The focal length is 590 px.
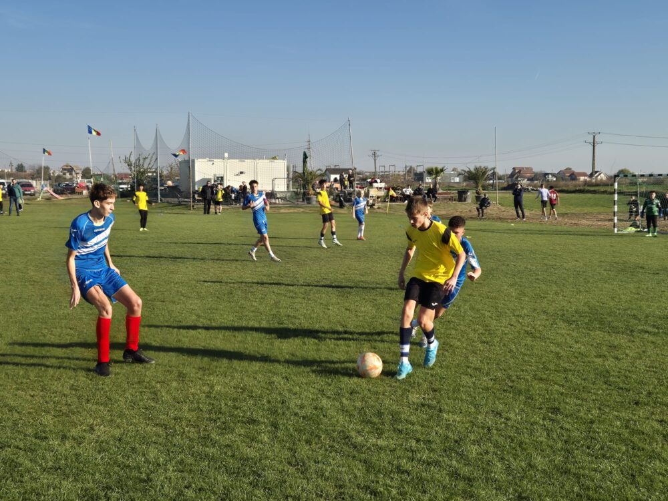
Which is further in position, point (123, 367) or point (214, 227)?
point (214, 227)

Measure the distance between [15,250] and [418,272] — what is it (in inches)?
574

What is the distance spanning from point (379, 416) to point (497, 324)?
3.91 meters

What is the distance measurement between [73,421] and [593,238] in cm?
2118

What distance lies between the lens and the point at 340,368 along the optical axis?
6520 mm

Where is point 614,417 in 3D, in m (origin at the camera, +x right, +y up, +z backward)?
(2.44, -1.45, -5.14)

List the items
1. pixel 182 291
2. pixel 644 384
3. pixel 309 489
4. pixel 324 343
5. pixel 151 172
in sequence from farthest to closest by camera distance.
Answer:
pixel 151 172 > pixel 182 291 > pixel 324 343 > pixel 644 384 > pixel 309 489

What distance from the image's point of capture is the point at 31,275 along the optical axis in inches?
499

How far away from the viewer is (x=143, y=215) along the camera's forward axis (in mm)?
24312

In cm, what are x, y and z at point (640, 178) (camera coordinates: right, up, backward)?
(1359, 319, -2627)

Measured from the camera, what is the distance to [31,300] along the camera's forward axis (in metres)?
10.0

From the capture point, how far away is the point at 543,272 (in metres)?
13.7

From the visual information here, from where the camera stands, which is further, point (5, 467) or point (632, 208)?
point (632, 208)

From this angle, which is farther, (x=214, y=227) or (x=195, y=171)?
(x=195, y=171)

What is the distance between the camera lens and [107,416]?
516 centimetres

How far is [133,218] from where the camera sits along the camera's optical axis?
32.0m

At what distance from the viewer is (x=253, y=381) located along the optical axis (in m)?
6.09

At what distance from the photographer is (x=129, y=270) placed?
44.5ft

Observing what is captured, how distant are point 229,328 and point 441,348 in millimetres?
2977

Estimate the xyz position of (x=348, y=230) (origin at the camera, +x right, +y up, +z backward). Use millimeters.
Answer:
(628, 861, -25859)

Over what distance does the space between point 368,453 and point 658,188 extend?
132ft

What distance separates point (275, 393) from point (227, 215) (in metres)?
30.9

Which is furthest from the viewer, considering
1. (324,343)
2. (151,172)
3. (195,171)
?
(151,172)
